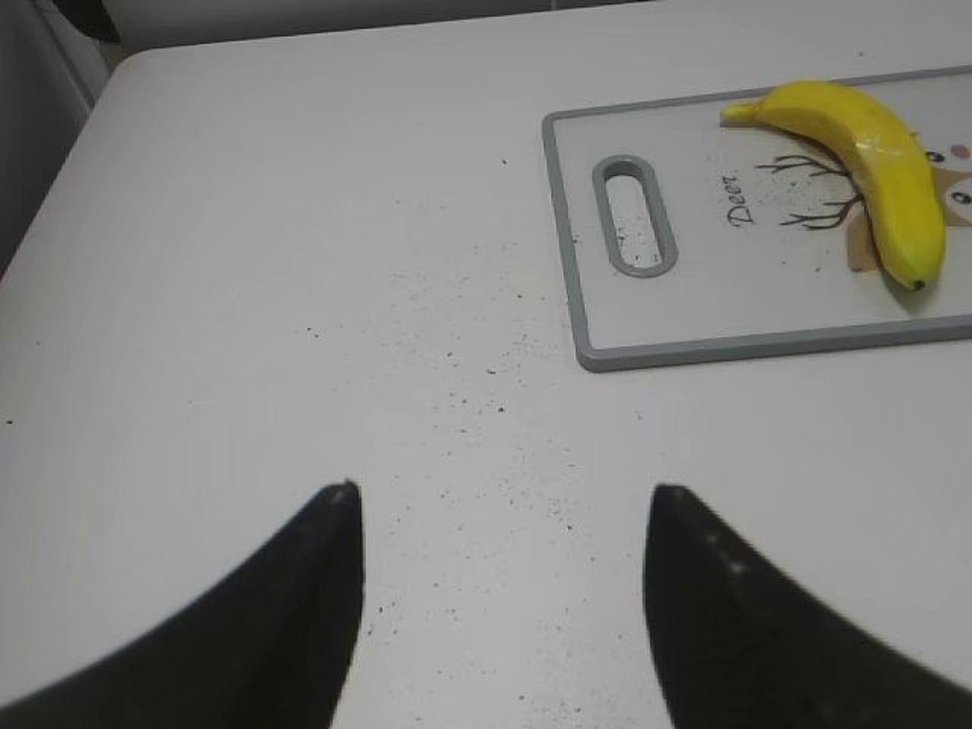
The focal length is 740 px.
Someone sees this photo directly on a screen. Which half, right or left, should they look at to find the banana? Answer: right
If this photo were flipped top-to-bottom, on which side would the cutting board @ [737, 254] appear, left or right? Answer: right
